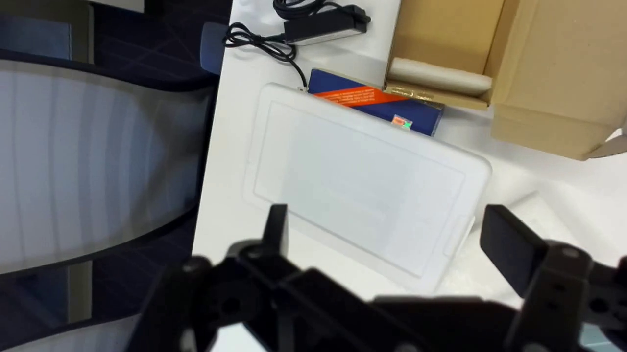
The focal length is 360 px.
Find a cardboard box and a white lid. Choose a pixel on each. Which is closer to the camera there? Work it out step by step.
Cardboard box: at (545, 44), depth ≈ 36.4 cm
White lid: at (379, 187), depth ≈ 47.4 cm
Compare the depths: 36.4 < 47.4
Closer: cardboard box
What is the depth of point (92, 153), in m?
0.794
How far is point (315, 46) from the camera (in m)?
0.533
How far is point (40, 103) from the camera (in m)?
0.685
